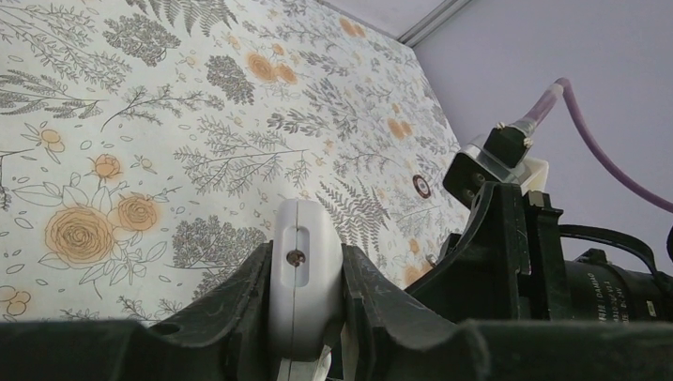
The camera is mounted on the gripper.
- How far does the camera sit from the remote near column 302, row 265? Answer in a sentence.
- The camera is separated from the remote near column 302, row 265 by 4.3 in.
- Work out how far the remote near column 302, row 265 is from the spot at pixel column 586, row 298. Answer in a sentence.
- A straight line from the remote near column 302, row 265 to the spot at pixel column 586, row 298 would be 5.7 in long.
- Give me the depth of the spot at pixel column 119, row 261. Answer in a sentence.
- The distance between the lens and the spot at pixel column 119, row 261 is 10.0 in.
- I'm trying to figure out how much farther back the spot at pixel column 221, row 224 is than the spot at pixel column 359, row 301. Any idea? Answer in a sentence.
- From the camera, the spot at pixel column 221, row 224 is more distant than the spot at pixel column 359, row 301 by 9.3 in.
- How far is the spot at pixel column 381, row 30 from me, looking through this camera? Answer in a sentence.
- The spot at pixel column 381, row 30 is at a depth of 34.1 in.
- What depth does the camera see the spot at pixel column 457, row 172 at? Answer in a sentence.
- In camera coordinates, the spot at pixel column 457, row 172 has a depth of 10.4 in.
